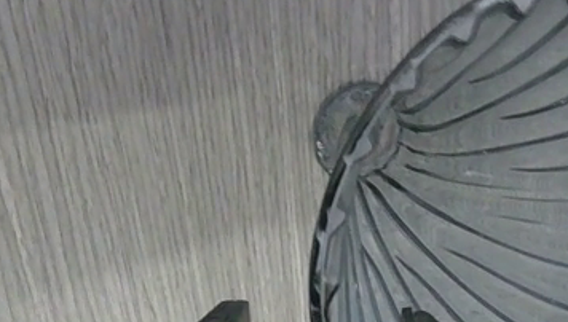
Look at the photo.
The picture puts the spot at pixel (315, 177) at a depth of two hundred fifteen millimetres.
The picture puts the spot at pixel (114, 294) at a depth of two hundred millimetres.
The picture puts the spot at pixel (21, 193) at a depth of one hundred eighty-three millimetres.
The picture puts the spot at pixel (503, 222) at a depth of one hundred sixty-eight millimetres.
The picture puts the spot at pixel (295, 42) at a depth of two hundred millimetres.
